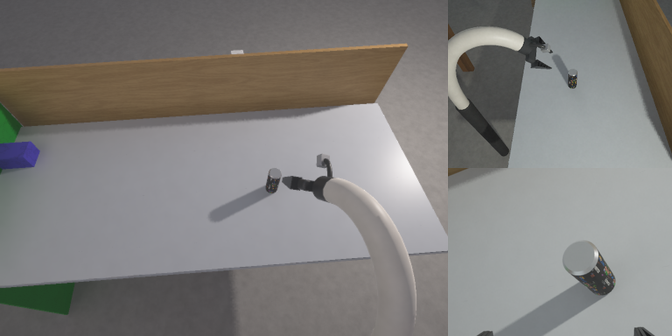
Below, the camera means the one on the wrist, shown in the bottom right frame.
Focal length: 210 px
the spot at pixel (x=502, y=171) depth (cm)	67.3
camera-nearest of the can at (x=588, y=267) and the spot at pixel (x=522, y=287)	can at (x=588, y=267)
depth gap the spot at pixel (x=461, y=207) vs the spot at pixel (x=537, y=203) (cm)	12.9
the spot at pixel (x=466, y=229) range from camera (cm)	63.3
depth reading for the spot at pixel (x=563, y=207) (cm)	51.5
